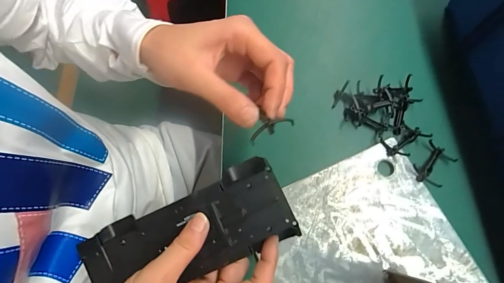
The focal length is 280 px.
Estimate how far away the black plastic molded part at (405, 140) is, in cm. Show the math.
Edges: (380, 142), (432, 134)
Real size ≈ 5.9 cm
Size in the image = √((432 − 380)² + (142 − 134)²) = 53 px
Depth = focal length × real size ÷ size in the image = 280 × 5.9 ÷ 53 = 31.2 cm
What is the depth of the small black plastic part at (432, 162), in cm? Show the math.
Edges: (442, 147), (420, 182)
Real size ≈ 4.5 cm
Size in the image = √((442 − 420)² + (182 − 147)²) = 41 px
Depth = focal length × real size ÷ size in the image = 280 × 4.5 ÷ 41 = 30.7 cm
